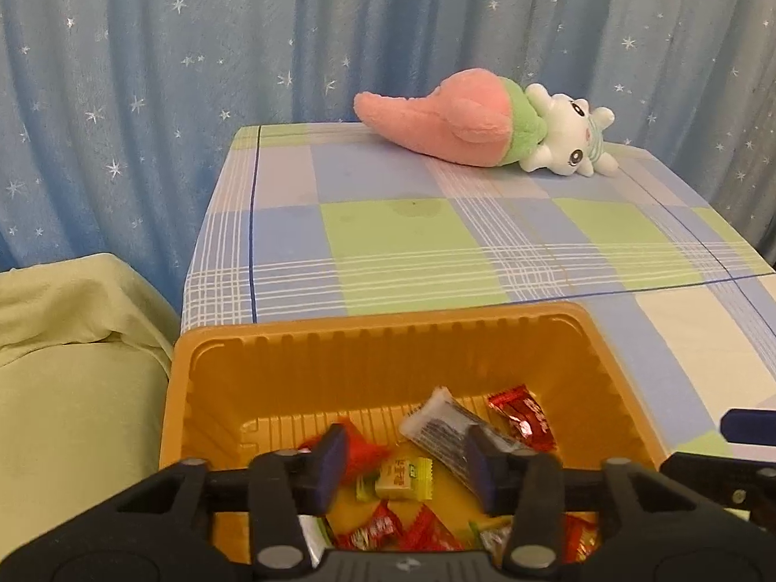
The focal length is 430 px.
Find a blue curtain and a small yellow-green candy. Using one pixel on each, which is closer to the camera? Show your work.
Blue curtain: pixel (129, 78), depth ~ 51.2 cm
Small yellow-green candy: pixel (398, 478), depth ~ 24.6 cm
Compare the depths: 24.6 < 51.2
Closer to the camera: small yellow-green candy
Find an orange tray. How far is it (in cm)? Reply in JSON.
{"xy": [395, 332], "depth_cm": 26.1}
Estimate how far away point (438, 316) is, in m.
0.269
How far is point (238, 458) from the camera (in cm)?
25.0
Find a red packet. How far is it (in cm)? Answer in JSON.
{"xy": [363, 454], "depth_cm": 23.9}
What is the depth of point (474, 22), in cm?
56.5
